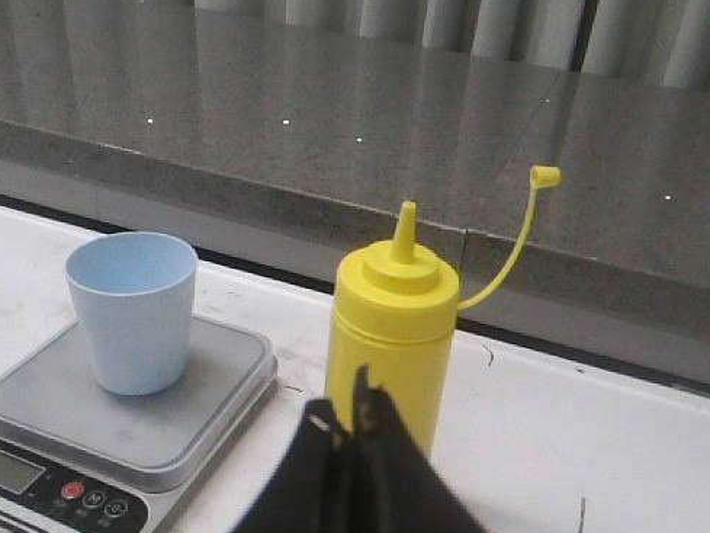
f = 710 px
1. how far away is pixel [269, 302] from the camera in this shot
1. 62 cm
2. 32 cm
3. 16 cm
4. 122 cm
1. 62 cm
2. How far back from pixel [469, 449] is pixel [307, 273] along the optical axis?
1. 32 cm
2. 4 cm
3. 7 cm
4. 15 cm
4. 15 cm
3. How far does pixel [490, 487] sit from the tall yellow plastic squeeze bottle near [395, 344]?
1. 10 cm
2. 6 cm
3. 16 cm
3. 16 cm
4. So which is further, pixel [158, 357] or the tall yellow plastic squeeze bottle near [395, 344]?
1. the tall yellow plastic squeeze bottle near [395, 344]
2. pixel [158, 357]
2. pixel [158, 357]
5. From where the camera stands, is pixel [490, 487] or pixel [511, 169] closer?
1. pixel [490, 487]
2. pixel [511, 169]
1. pixel [490, 487]
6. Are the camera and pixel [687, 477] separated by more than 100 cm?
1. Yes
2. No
2. No
